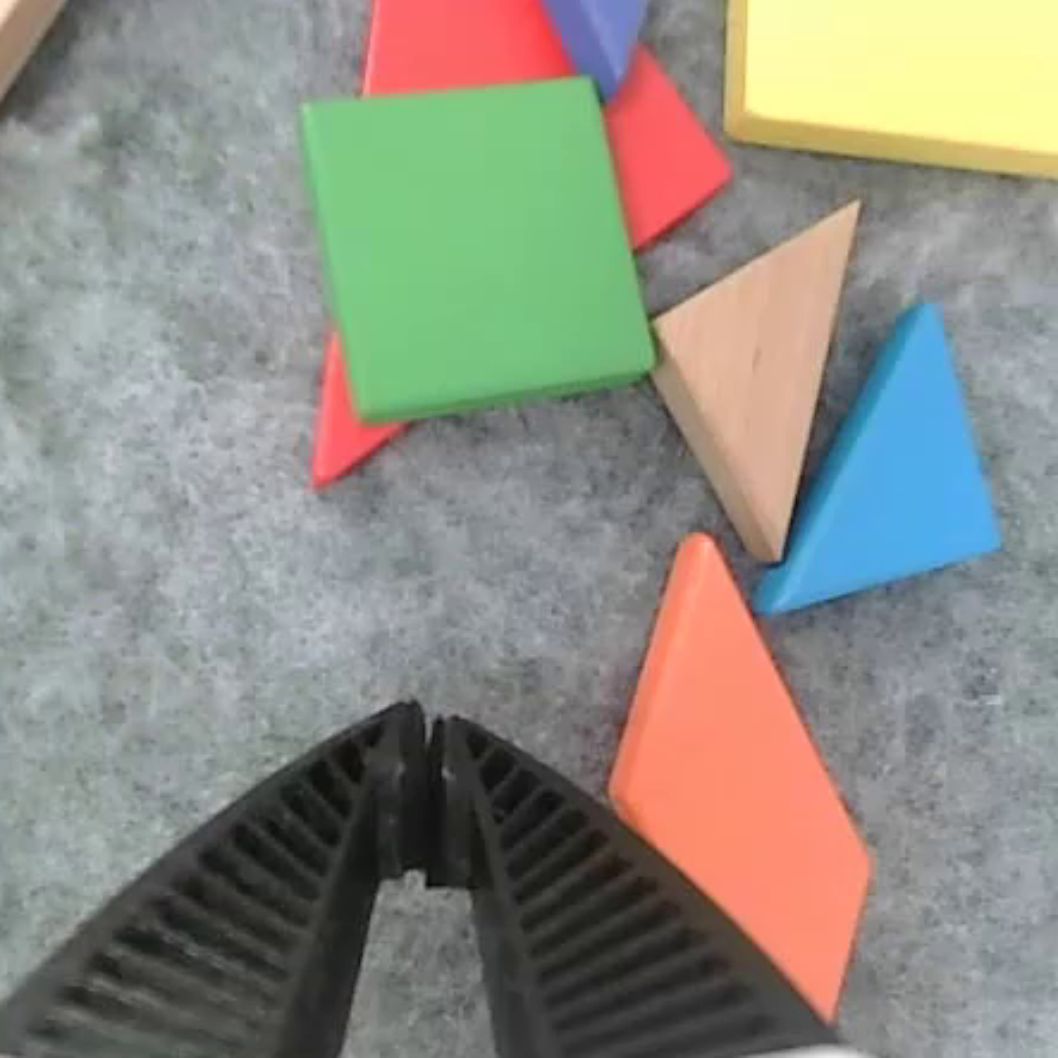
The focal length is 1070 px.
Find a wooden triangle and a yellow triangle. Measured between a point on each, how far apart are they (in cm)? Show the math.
Wooden triangle: at (770, 354), depth ≈ 13.6 cm
Yellow triangle: at (927, 82), depth ≈ 14.5 cm
Gap across the image ≈ 4.5 cm
Depth gap = 14.5 − 13.6 = 0.9 cm
Total distance = √(gap across the image² + depth gap²) = √(4.5² + 0.9²) = 4.6 cm
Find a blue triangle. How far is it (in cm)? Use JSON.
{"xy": [892, 464], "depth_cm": 14.0}
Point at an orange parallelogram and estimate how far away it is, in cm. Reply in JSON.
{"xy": [736, 774], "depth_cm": 13.3}
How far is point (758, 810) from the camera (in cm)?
13.4
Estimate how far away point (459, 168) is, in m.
0.123
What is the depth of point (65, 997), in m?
0.082
